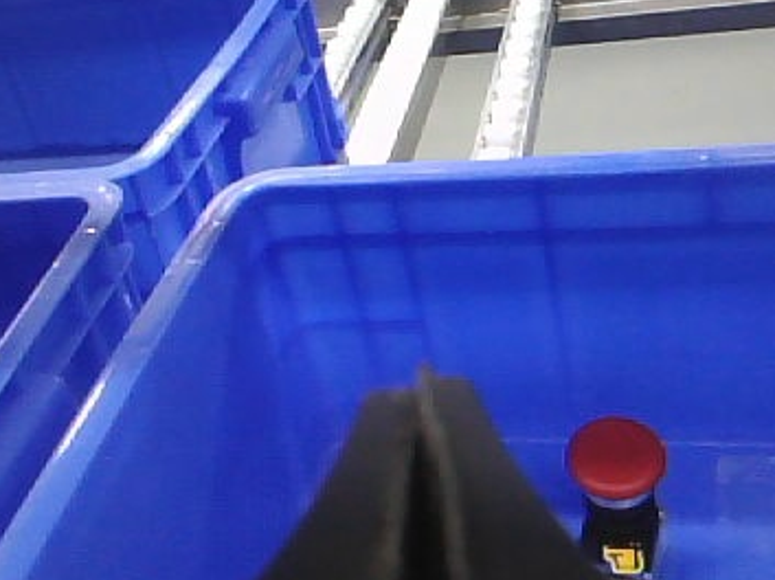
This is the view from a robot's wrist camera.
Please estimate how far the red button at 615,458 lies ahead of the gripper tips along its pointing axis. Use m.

approx. 0.263 meters

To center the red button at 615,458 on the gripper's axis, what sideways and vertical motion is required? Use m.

right 0.081 meters, then down 0.185 meters

